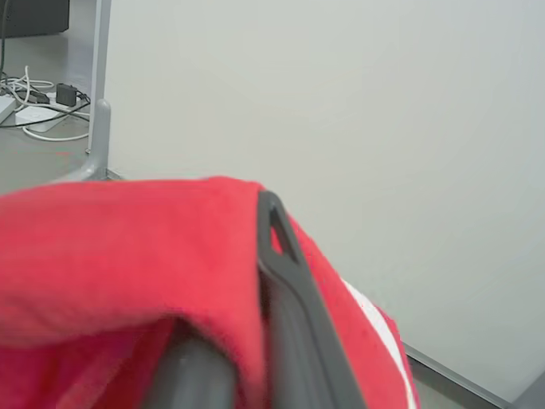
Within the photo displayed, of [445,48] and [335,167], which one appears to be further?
[335,167]

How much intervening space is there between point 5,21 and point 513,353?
2.04m

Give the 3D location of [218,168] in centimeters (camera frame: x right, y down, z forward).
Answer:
(-10.5, -7.0, 74.4)

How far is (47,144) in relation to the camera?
3.466ft

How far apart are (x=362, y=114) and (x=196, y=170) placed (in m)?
0.35

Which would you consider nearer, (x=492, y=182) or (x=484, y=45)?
(x=484, y=45)

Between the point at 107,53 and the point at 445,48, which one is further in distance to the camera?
the point at 107,53

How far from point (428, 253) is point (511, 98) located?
257 mm

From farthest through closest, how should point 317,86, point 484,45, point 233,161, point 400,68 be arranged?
point 233,161, point 317,86, point 400,68, point 484,45

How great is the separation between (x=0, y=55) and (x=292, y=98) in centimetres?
142.5

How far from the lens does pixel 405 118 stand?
22.06 inches

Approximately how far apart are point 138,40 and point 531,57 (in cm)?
63.9

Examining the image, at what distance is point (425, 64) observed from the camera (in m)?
0.52

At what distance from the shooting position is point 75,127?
117.4 cm

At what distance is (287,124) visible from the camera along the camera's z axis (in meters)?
0.65

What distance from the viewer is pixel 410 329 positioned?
0.69m

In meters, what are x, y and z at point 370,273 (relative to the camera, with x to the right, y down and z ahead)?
(0.168, 0.118, 0.685)

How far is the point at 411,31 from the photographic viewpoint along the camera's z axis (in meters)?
0.51

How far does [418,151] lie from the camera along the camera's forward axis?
1.872 ft

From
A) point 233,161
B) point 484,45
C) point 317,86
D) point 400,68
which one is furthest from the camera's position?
point 233,161

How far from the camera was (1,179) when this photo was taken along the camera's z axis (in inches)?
34.66

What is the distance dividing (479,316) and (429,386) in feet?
0.68

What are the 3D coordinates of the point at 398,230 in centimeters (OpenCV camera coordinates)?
(20.0, 4.0, 63.1)
